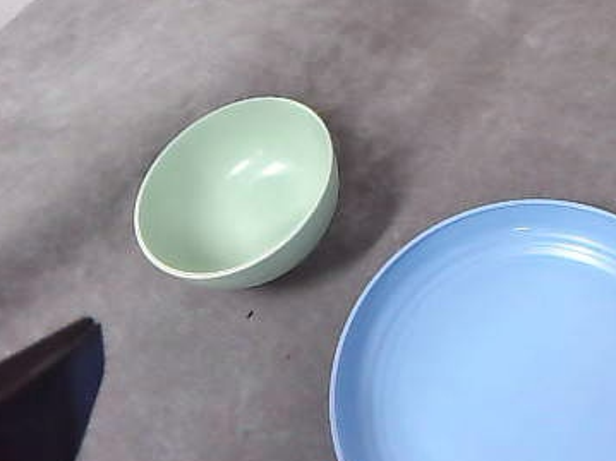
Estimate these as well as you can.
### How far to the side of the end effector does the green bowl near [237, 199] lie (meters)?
left by 0.102 meters

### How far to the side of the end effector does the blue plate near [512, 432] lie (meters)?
right by 0.062 meters

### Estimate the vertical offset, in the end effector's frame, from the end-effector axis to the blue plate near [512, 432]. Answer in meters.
down by 0.194 meters

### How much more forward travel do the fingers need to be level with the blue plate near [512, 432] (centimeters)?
20.3 centimeters

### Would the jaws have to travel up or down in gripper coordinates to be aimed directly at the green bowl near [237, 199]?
down

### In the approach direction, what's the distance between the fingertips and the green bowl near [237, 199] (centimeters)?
38.0 centimeters

